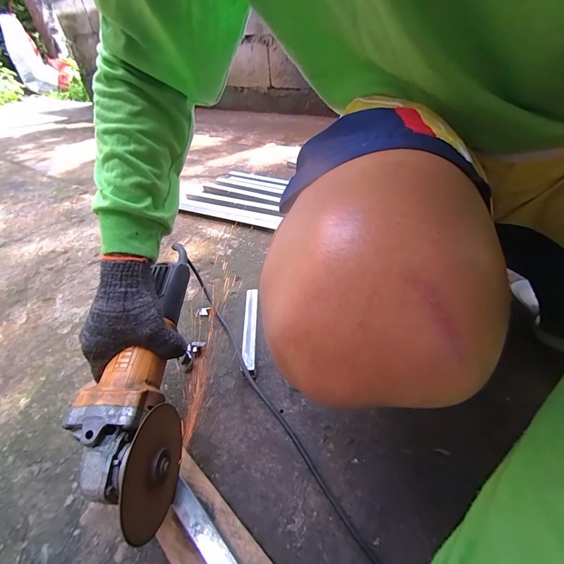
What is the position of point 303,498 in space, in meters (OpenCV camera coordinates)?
(0.023, 0.227, 0.305)

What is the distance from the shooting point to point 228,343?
1.522 ft

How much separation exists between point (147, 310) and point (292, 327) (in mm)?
229

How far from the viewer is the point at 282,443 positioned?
0.35 metres

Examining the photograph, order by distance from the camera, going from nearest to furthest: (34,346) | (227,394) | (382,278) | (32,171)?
(382,278), (227,394), (34,346), (32,171)

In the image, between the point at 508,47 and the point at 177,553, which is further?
the point at 177,553

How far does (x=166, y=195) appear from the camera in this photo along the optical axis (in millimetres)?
346

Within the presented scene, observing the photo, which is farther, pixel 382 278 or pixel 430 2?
pixel 430 2

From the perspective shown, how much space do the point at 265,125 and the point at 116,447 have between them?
5.110 feet

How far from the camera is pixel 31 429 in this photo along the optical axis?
385 millimetres

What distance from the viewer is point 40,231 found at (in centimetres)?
81.0

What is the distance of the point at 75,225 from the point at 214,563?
2.871 feet

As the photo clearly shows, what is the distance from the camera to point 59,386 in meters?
0.43

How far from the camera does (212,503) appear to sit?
0.29m

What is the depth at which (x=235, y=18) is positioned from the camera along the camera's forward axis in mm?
267

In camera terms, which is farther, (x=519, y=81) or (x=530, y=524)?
(x=519, y=81)

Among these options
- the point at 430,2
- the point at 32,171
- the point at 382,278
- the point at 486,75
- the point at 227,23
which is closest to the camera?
the point at 382,278

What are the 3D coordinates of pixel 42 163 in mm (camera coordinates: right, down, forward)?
(-1099, -544, 1335)

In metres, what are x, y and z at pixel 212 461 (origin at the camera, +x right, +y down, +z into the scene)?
(-0.081, 0.208, 0.337)

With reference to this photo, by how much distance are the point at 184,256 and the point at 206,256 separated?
229mm

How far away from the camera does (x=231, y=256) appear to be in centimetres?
64.6

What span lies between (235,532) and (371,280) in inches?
11.95

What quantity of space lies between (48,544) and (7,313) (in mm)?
448
